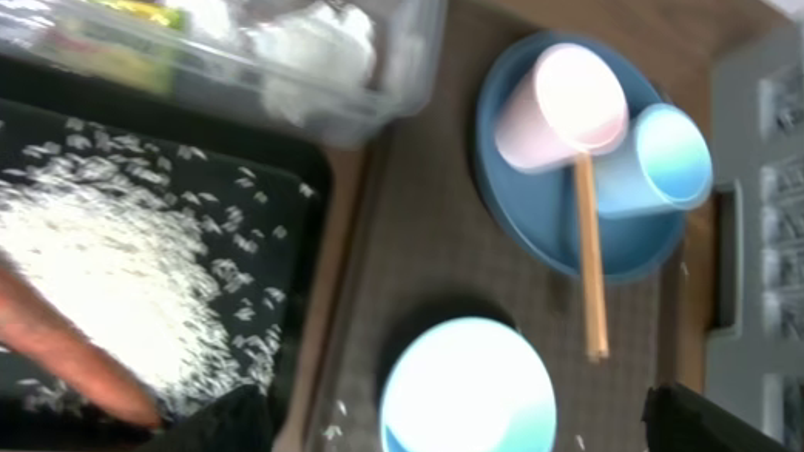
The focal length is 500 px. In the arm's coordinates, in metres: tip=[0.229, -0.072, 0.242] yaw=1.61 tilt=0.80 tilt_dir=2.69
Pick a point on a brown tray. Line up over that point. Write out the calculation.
Brown tray: at (439, 267)
Where the gripper would land: (280, 366)
Error right in the picture ≈ 0.107 m
Error up in the picture ≈ 0.071 m
Picture right, in the arm's axes = (cos(yaw), sin(yaw)) = (cos(1.61), sin(1.61)) = (-0.039, 0.999)
Picture up, in the arm's axes = (-sin(yaw), cos(yaw)) = (-0.999, -0.039)
Move = error right * picture right + error up * picture up = 0.107 * (-0.039, 0.999) + 0.071 * (-0.999, -0.039) = (-0.075, 0.104) m
Goal = tip + move = (0.229, -0.072) + (-0.075, 0.104) = (0.154, 0.032) m
Distance to move = sqrt((-0.075)^2 + 0.104^2) = 0.128 m
Lined up already (within 0.02 m)? 0.128 >= 0.02, so no
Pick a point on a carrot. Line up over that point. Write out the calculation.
Carrot: at (3, 307)
Where the gripper would land: (280, 366)
Error right in the picture ≈ -0.136 m
Error up in the picture ≈ 0.029 m
Picture right, in the arm's axes = (cos(yaw), sin(yaw)) = (cos(1.61), sin(1.61)) = (-0.039, 0.999)
Picture up, in the arm's axes = (-sin(yaw), cos(yaw)) = (-0.999, -0.039)
Move = error right * picture right + error up * picture up = -0.136 * (-0.039, 0.999) + 0.029 * (-0.999, -0.039) = (-0.024, -0.137) m
Goal = tip + move = (0.229, -0.072) + (-0.024, -0.137) = (0.205, -0.209) m
Distance to move = sqrt((-0.024)^2 + (-0.137)^2) = 0.139 m
Lined up already (within 0.02 m)? 0.139 >= 0.02, so no
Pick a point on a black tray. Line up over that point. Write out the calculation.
Black tray: at (37, 94)
Where the gripper would land: (280, 366)
Error right in the picture ≈ -0.146 m
Error up in the picture ≈ 0.152 m
Picture right, in the arm's axes = (cos(yaw), sin(yaw)) = (cos(1.61), sin(1.61)) = (-0.039, 0.999)
Picture up, in the arm's axes = (-sin(yaw), cos(yaw)) = (-0.999, -0.039)
Move = error right * picture right + error up * picture up = -0.146 * (-0.039, 0.999) + 0.152 * (-0.999, -0.039) = (-0.146, -0.152) m
Goal = tip + move = (0.229, -0.072) + (-0.146, -0.152) = (0.083, -0.224) m
Distance to move = sqrt((-0.146)^2 + (-0.152)^2) = 0.211 m
Lined up already (within 0.02 m)? 0.211 >= 0.02, so no
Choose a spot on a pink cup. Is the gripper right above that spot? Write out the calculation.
Pink cup: at (565, 114)
Where the gripper would land: (280, 366)
Error right in the picture ≈ 0.166 m
Error up in the picture ≈ 0.171 m
Picture right, in the arm's axes = (cos(yaw), sin(yaw)) = (cos(1.61), sin(1.61)) = (-0.039, 0.999)
Picture up, in the arm's axes = (-sin(yaw), cos(yaw)) = (-0.999, -0.039)
Move = error right * picture right + error up * picture up = 0.166 * (-0.039, 0.999) + 0.171 * (-0.999, -0.039) = (-0.177, 0.159) m
Goal = tip + move = (0.229, -0.072) + (-0.177, 0.159) = (0.052, 0.087) m
Distance to move = sqrt((-0.177)^2 + 0.159^2) = 0.238 m
Lined up (within 0.02 m)? 0.238 >= 0.02, so no
